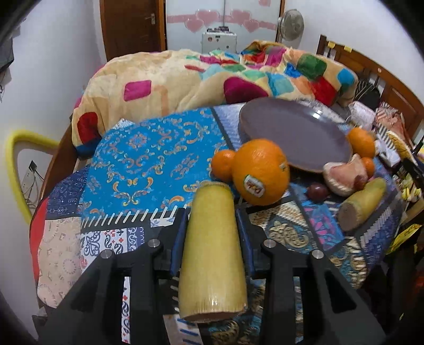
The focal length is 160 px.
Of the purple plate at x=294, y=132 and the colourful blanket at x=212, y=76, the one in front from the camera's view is the purple plate.
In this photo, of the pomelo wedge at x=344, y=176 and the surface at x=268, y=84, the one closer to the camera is the pomelo wedge at x=344, y=176.
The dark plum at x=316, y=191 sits 6.0in from the camera.
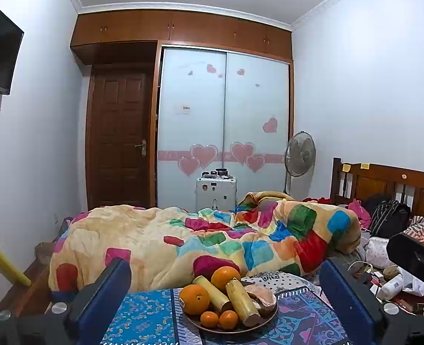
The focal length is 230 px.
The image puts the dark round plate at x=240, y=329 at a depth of 13.2in.
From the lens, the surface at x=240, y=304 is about 14.2in away.
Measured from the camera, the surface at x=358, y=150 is 60.4in away.
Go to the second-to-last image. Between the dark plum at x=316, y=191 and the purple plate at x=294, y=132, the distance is 4.7in.
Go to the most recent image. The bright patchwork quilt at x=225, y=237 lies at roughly 35.7in from the camera.
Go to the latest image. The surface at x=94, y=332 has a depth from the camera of 2.6in.
